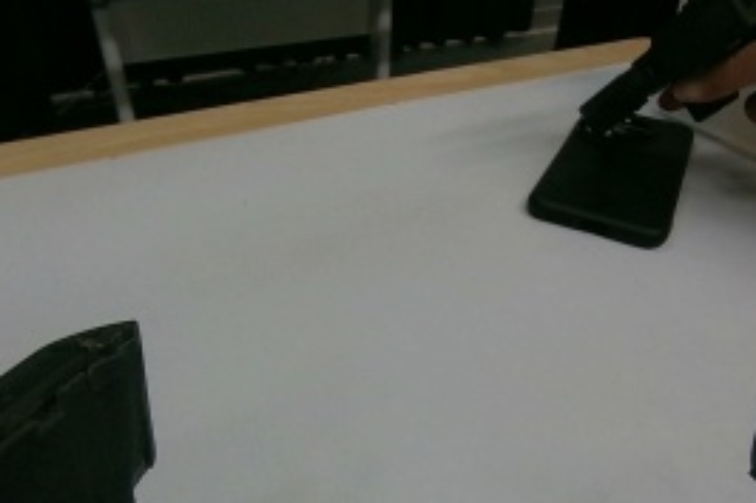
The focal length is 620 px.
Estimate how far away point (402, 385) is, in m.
0.24
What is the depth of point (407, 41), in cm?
223.9
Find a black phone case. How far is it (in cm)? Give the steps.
Position in the image: (606, 191)
Edges: (553, 159), (678, 189)
Size in pixels = √((678 - 553)² + (189 - 159)²) = 129 px
Real size ≈ 7.3 cm
Depth = focal length · real size / size in pixels = 620 · 7.3 / 129 = 35.1 cm
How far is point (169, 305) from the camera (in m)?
0.27
